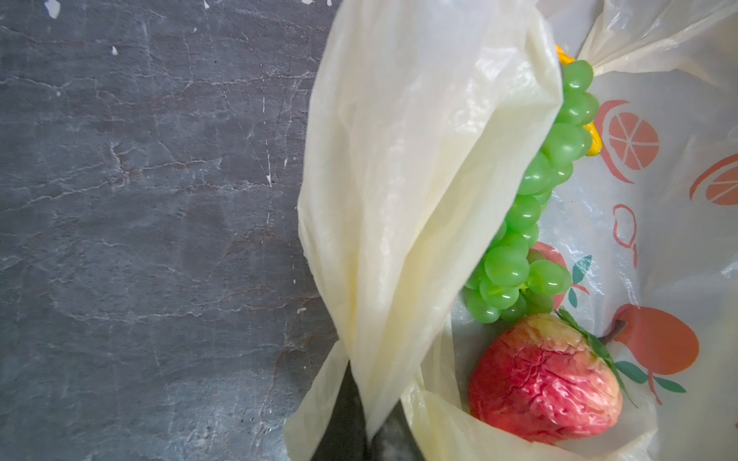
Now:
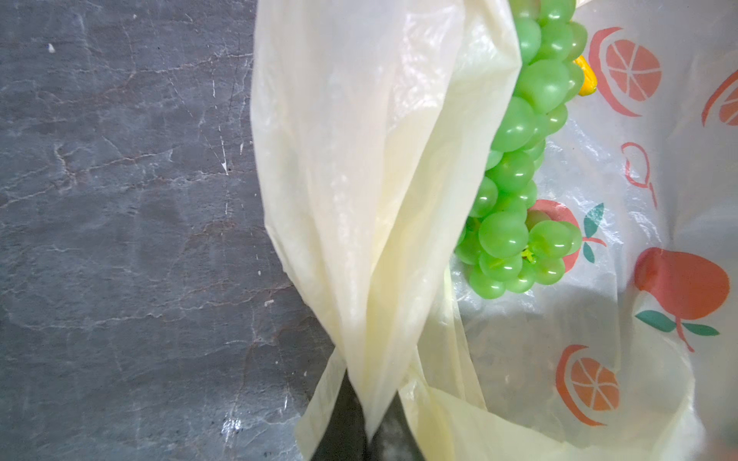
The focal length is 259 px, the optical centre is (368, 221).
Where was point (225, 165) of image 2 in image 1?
[269, 177]
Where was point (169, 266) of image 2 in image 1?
[211, 268]
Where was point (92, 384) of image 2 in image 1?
[130, 376]
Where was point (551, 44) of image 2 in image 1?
[569, 109]
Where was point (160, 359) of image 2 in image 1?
[196, 357]
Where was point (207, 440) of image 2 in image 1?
[236, 438]
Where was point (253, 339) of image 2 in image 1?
[284, 344]
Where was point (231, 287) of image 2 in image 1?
[268, 293]
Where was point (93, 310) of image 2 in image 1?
[136, 304]
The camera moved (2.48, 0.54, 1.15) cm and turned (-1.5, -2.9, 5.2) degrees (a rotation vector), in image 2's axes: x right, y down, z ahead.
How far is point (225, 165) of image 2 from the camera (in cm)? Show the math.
Match in image 1: (269, 177)
Lens distortion: small
With the camera's turn undone = (269, 177) rotated by (1.5, 2.9, -5.2) degrees = (280, 179)
Shift in x = 280 − 225 = 55 px
Pixels from centre = 280 − 368 = -88 px
Depth = (focal length × move right − pixels from centre × move ahead) / shift = (259 × 2.48 − (-88) × 1.15) / 55 = (642.32 − (-101.2)) / 55 = 743.52 / 55 = 13.5 cm
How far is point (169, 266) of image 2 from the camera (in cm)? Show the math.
Match in image 1: (211, 268)
Lens distortion: small
With the camera's turn undone = (211, 268) rotated by (1.5, 2.9, -5.2) degrees = (233, 273)
Shift in x = 233 − 169 = 64 px
Pixels from centre = 233 − 368 = -135 px
Depth = (focal length × move right − pixels from centre × move ahead) / shift = (259 × 2.48 − (-135) × 1.15) / 64 = (642.32 − (-155.25)) / 64 = 797.57 / 64 = 12.5 cm
